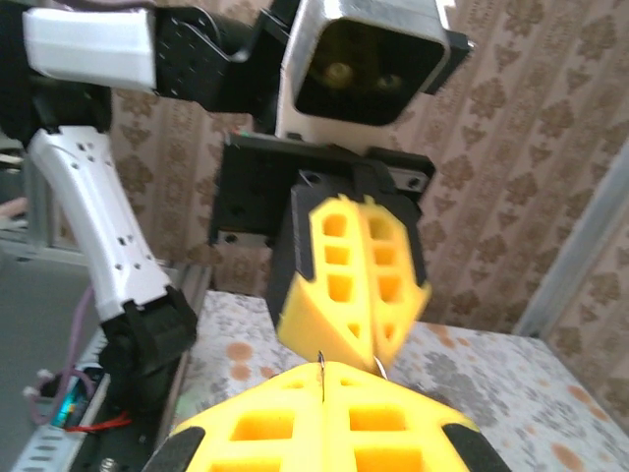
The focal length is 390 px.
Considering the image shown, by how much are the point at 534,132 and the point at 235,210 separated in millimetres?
701

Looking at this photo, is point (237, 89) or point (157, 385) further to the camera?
point (157, 385)

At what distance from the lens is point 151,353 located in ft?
1.215

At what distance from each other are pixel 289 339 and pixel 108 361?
0.331 meters

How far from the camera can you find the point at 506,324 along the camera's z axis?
35.12 inches

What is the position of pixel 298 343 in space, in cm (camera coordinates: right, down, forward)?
(-0.7, 3.7, 13.3)

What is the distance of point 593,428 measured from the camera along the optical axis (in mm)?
613

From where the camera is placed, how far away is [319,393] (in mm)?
75

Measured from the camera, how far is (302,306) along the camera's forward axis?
125 millimetres

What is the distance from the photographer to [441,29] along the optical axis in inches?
4.67

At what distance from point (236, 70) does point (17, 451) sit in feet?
1.389

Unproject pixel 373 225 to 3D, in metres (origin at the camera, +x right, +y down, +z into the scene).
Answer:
(0.022, -0.004, 0.150)

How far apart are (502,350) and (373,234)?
28.45 inches

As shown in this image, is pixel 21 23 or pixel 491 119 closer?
pixel 21 23

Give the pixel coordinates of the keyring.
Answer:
(320, 360)

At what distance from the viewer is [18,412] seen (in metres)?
0.408

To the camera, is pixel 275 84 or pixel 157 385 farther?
pixel 157 385

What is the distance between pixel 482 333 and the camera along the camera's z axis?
78.1cm
